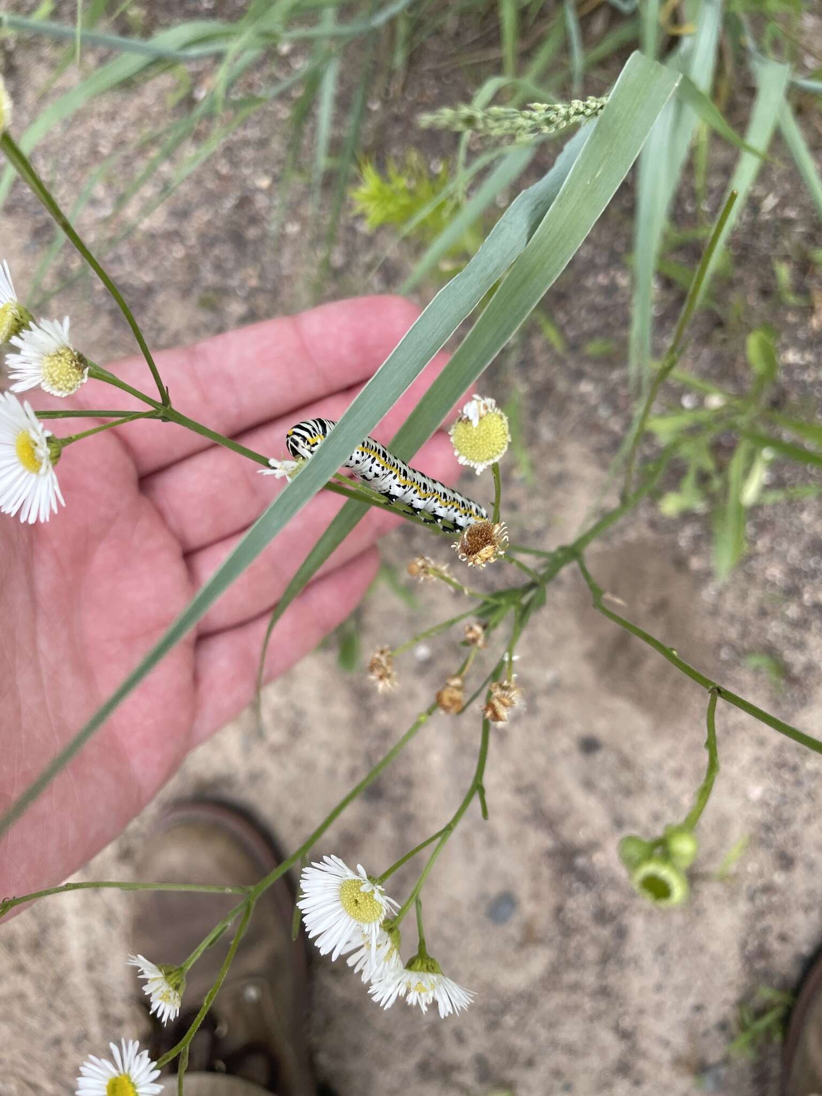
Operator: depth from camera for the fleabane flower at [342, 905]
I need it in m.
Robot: about 0.177 m
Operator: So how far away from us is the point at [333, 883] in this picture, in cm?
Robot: about 17.7 cm
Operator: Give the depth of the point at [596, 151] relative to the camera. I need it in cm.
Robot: about 16.5 cm
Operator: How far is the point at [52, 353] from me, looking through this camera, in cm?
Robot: about 16.3 cm
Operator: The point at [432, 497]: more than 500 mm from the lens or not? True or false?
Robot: false
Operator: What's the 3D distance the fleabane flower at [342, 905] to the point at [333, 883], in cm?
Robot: about 0.4 cm
